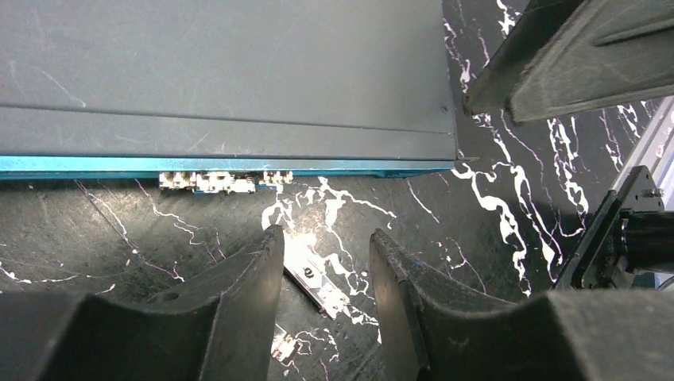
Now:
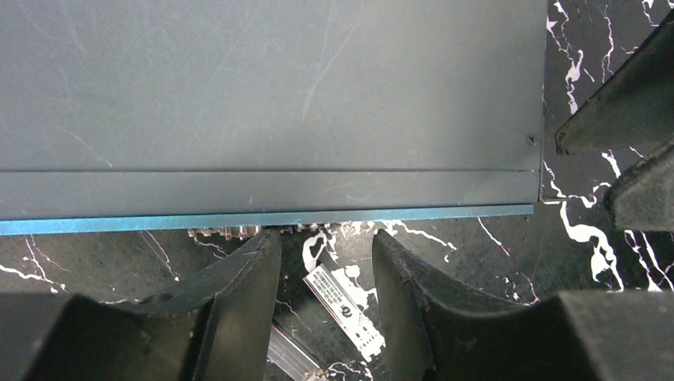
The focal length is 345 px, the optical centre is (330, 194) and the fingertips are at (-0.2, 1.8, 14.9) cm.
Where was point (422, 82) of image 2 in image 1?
[359, 57]
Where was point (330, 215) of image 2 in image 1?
[294, 163]
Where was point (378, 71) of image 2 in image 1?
[324, 45]
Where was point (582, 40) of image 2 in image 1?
[467, 52]
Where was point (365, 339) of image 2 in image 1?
[328, 298]
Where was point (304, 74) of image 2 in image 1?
[264, 41]
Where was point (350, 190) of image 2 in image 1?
[309, 141]
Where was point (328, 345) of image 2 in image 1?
[293, 314]
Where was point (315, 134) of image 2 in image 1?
[277, 91]
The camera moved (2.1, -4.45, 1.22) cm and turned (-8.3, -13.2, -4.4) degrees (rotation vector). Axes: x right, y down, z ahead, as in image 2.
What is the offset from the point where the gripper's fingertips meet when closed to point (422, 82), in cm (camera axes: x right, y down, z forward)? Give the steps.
Same point in image 1: (359, 57)
Lens distortion: small
Corrected for the turn = (359, 57) rotated by (8.3, 13.2, 4.4) degrees = (462, -8)
Parallax in y = -8 - 82 = -90 px
Pixels from centre = -8 - 194 = -202 px
Depth = (focal length · move down - pixels from centre · move ahead) / parallax = (345 · (-4.45) - (-202) · 1.22) / (-90) = (-1535.25 - (-246.44)) / (-90) = -1288.81 / (-90) = 14.3 cm
Right of the camera = (x - centre x) · depth / focal length = (422 - 330) · 14.3 / 345 = 3.8 cm
Down from the camera = (y - centre y) · depth / focal length = (82 - 194) · 14.3 / 345 = -4.6 cm
From the fingertips = (right, down, depth) - fingertips = (3.8, -4.6, 14.3) - (-0.2, 1.8, 14.9) = (4.0, -6.4, -0.6) cm
Between the fingers? no
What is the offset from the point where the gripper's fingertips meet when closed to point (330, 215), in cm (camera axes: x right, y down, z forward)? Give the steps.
Same point in image 1: (294, 163)
Lens distortion: small
Corrected for the turn = (294, 163) rotated by (8.3, 13.2, 4.4) degrees = (379, 112)
Parallax in y = 112 - 215 = -103 px
Pixels from centre = 112 - 194 = -82 px
Depth = (focal length · move down - pixels from centre · move ahead) / parallax = (345 · (-4.45) - (-82) · 1.22) / (-103) = (-1535.25 - (-100.04)) / (-103) = -1435.21 / (-103) = 13.9 cm
Right of the camera = (x - centre x) · depth / focal length = (330 - 330) · 13.9 / 345 = 0.0 cm
Down from the camera = (y - centre y) · depth / focal length = (215 - 194) · 13.9 / 345 = 0.8 cm
From the fingertips = (right, down, depth) - fingertips = (0.0, 0.8, 13.9) - (-0.2, 1.8, 14.9) = (0.2, -1.0, -1.0) cm
Between the fingers? maybe
